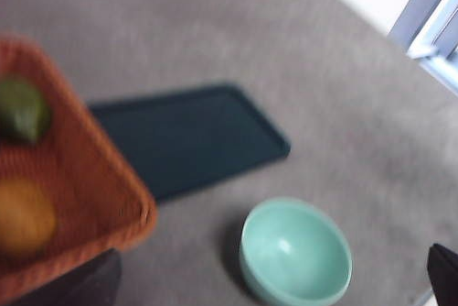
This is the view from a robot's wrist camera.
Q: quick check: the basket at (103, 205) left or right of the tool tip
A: left
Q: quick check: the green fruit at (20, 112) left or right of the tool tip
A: left
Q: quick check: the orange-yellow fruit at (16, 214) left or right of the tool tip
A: left
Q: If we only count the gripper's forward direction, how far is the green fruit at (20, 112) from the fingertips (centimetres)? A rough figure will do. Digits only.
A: 28
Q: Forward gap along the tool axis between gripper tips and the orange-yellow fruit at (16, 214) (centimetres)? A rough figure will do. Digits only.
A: 19
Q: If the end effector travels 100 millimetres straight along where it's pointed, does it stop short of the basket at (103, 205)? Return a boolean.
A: True
